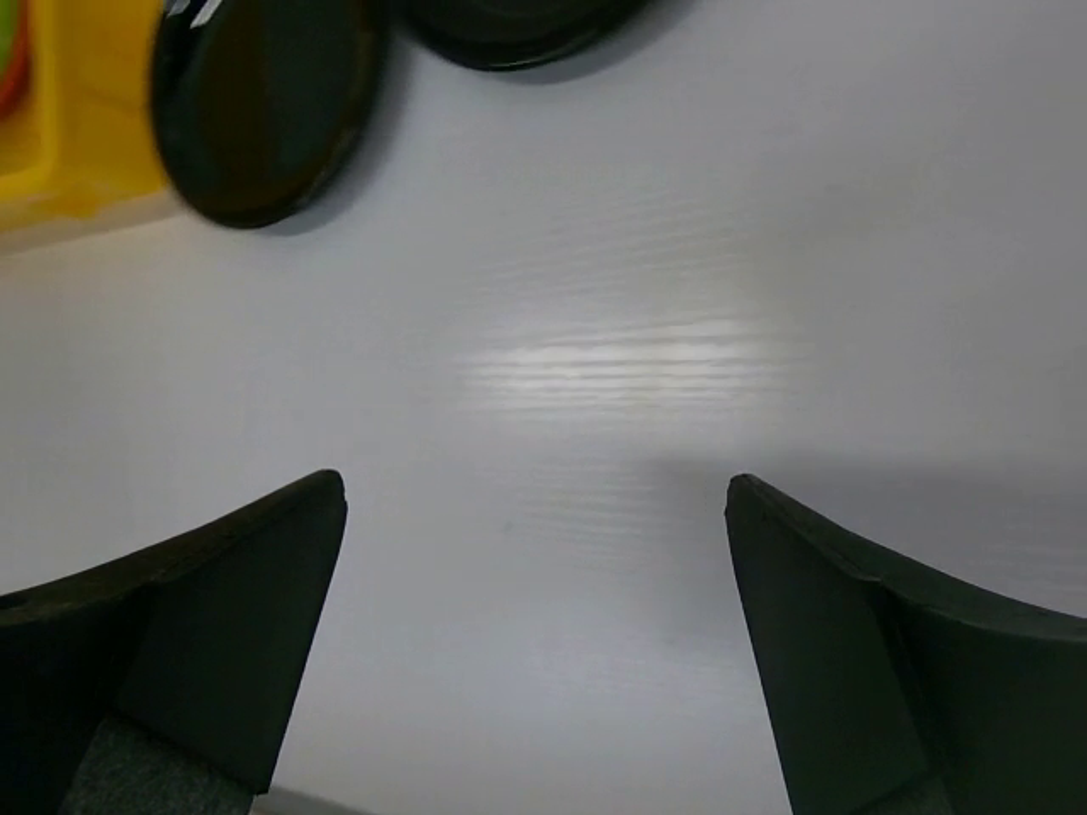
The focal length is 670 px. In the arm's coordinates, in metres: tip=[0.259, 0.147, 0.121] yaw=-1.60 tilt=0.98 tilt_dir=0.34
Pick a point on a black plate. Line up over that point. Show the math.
Black plate: at (262, 84)
Going straight down, the gripper lands at: (677, 460)
Error right in the picture ≈ -0.203 m
Error up in the picture ≈ 0.176 m
Picture right, in the arm's axes = (cos(yaw), sin(yaw)) = (cos(-1.60), sin(-1.60)) = (-0.029, -1.000)
Picture up, in the arm's axes = (-sin(yaw), cos(yaw)) = (1.000, -0.029)
Move = error right * picture right + error up * picture up = -0.203 * (-0.029, -1.000) + 0.176 * (1.000, -0.029) = (0.182, 0.198) m
Goal = tip + move = (0.259, 0.147) + (0.182, 0.198) = (0.441, 0.345) m
Distance to move = sqrt(0.182^2 + 0.198^2) = 0.269 m
Lined up already (within 0.02 m)? 0.269 >= 0.02, so no
